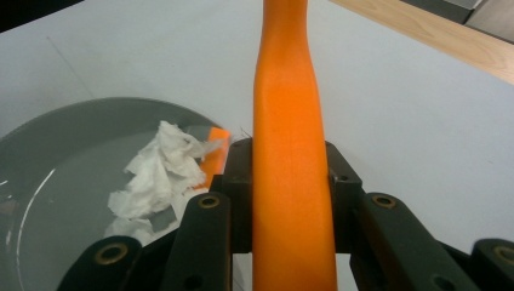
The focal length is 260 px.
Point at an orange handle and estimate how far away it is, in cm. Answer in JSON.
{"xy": [293, 228], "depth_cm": 7.2}
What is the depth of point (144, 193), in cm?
19.3
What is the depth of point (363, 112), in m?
0.236
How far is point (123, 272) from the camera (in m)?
0.052
